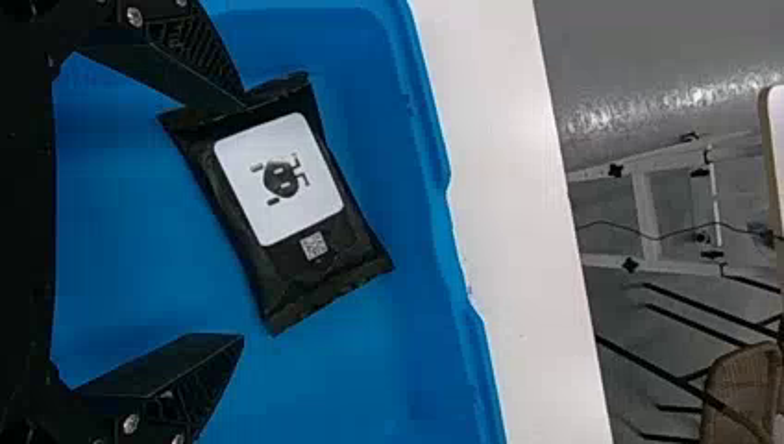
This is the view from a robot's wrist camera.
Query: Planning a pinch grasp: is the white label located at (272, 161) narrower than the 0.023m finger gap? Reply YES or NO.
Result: NO.
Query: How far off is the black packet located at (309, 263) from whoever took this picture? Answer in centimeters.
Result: I'd say 24.9cm.
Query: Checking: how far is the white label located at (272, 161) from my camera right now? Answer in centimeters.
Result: Its depth is about 23.9cm.
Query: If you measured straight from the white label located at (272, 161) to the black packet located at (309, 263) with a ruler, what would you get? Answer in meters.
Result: 0.066m
